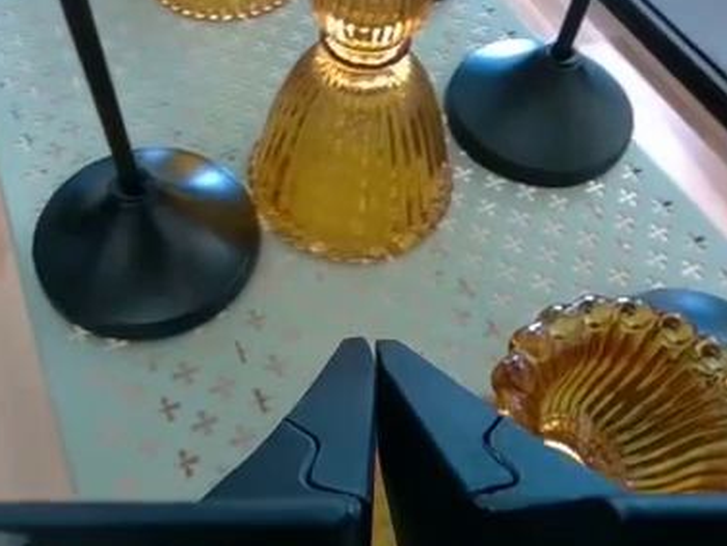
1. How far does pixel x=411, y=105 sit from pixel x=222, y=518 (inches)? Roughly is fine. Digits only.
6
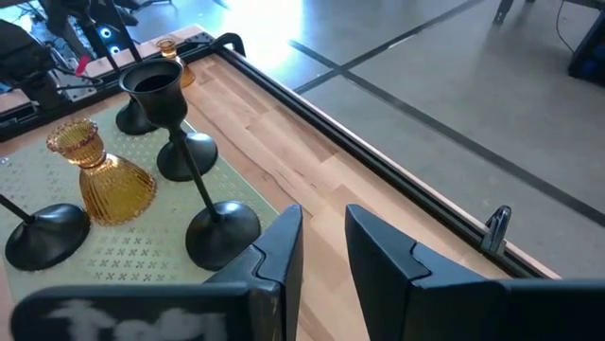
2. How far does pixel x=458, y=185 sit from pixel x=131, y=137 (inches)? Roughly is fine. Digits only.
59
